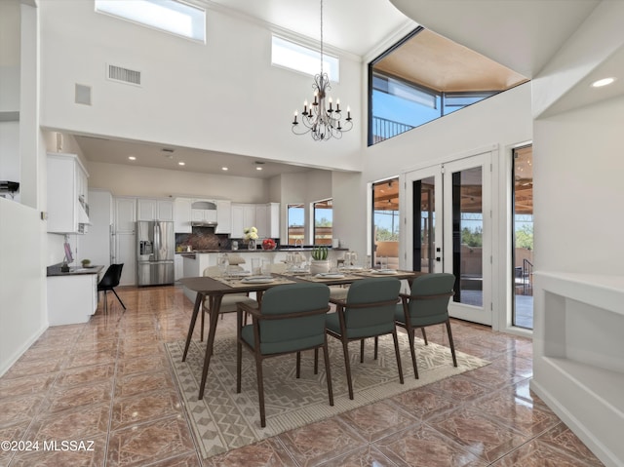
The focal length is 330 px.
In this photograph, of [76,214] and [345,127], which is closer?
[76,214]

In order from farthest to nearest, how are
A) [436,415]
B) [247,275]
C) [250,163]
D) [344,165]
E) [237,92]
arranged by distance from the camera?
[250,163], [344,165], [237,92], [247,275], [436,415]

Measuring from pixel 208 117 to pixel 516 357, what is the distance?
16.9 ft

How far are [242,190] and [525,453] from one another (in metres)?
8.87

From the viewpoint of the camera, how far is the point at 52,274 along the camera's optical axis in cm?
437

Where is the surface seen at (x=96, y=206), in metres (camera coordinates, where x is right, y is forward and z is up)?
(-4.86, 7.45, 0.61)

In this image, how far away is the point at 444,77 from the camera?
16.9 feet

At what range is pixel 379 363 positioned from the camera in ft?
10.0

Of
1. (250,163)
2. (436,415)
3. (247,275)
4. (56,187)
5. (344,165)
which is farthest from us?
(250,163)

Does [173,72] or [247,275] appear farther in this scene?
[173,72]

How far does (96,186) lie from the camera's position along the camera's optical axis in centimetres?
805

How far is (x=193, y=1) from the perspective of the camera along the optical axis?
518 cm

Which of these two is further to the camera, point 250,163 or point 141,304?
point 250,163

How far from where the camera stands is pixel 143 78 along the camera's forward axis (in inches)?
189

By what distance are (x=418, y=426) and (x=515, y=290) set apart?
294 centimetres

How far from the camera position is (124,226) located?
26.3 ft

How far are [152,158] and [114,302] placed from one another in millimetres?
3396

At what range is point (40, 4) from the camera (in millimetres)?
4152

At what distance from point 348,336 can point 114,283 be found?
4471 mm

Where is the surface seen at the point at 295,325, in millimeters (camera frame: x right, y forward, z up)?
(-106, 2180, -604)

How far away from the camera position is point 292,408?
2.22m

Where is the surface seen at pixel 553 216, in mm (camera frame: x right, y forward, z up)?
(1794, 2457, 123)

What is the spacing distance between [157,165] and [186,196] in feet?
3.39
